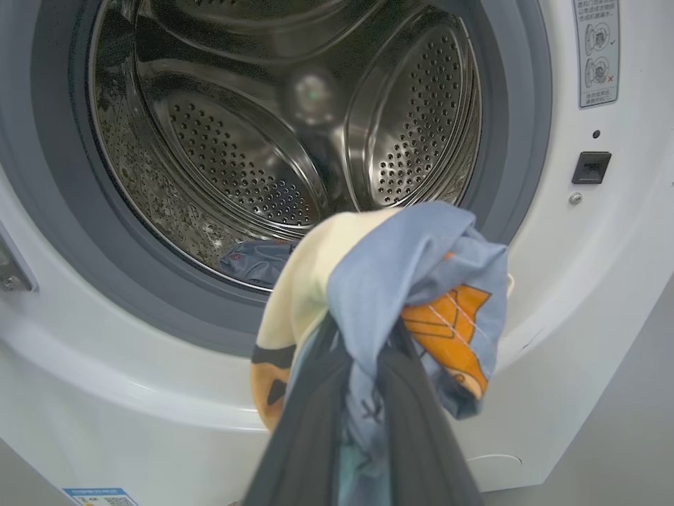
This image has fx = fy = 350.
Question: Does the grey gasket at (x=521, y=140) or the spot at (x=133, y=223) sit farther from the camera?
Answer: spot at (x=133, y=223)

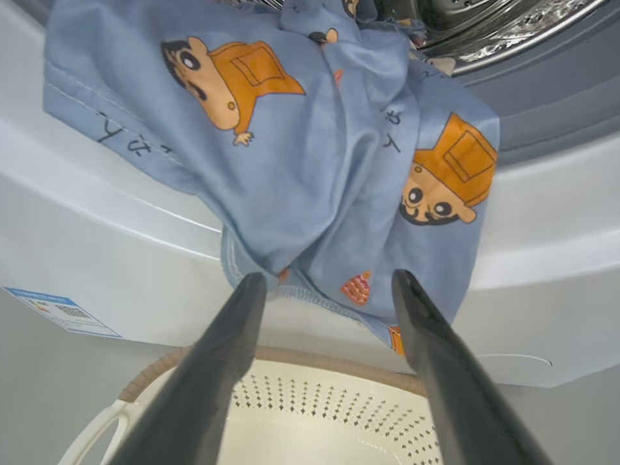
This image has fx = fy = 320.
Question: Does the clothes at (x=312, y=142) or the blue sticker at (x=64, y=313) sit farther from the camera?
Answer: blue sticker

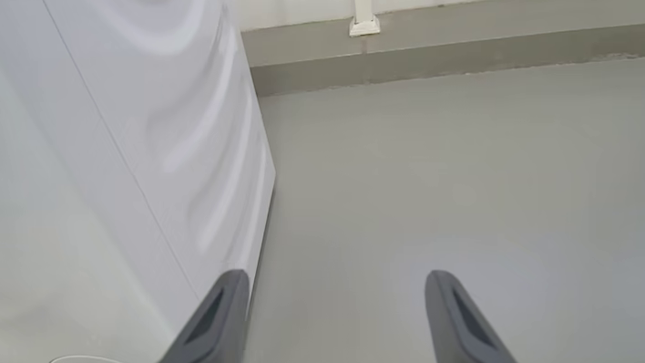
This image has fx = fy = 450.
Question: Does the spot at (x=107, y=339) or the spot at (x=520, y=293) sit farther from the camera?
Answer: spot at (x=520, y=293)

